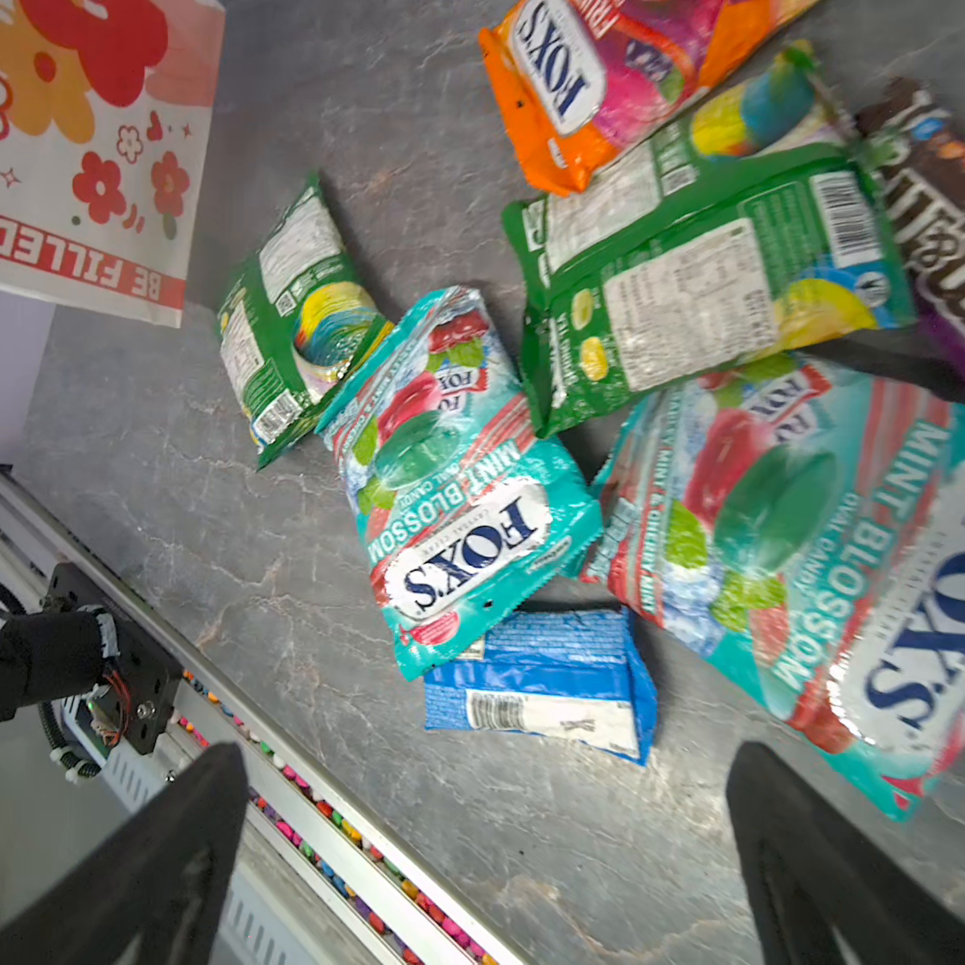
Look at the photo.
If the picture were gradually cropped from its right side, which of the blue bar wrapper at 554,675 or the green packet at 302,323 would survive longer? Answer: the green packet
Which direction, right or left as seen by the camera, moves the teal packet at 474,504 horizontally farther from the green packet at 302,323? Answer: right
Rotate this image 180 degrees: would the teal packet at 474,504 then appear lower than the blue bar wrapper? Answer: yes
